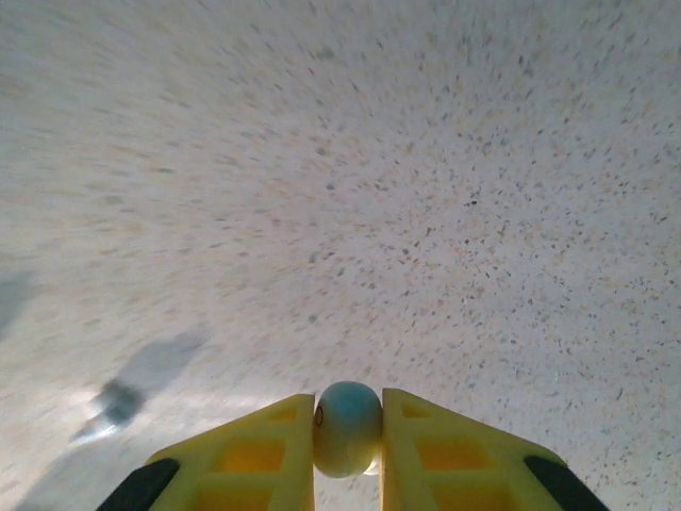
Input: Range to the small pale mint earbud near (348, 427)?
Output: 8.3 centimetres
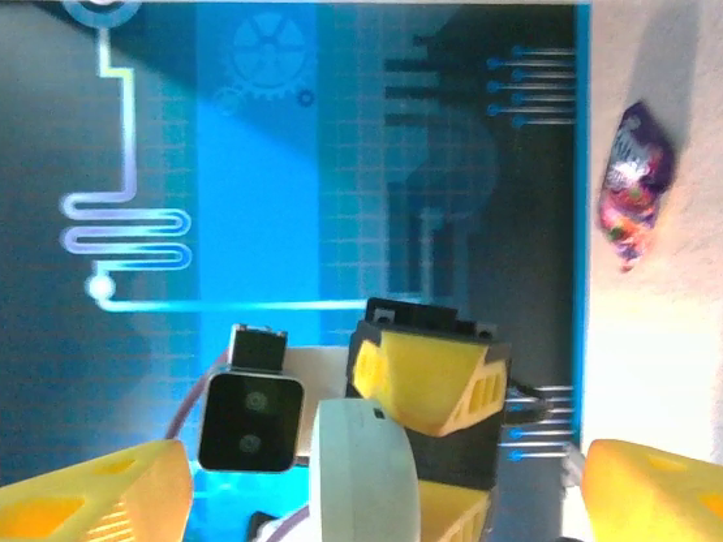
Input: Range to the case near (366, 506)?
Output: 12.0 centimetres
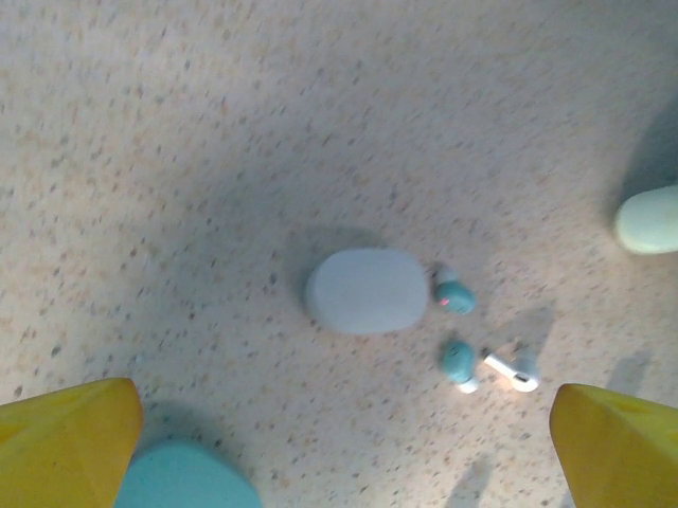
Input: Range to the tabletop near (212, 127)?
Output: 21.1 centimetres
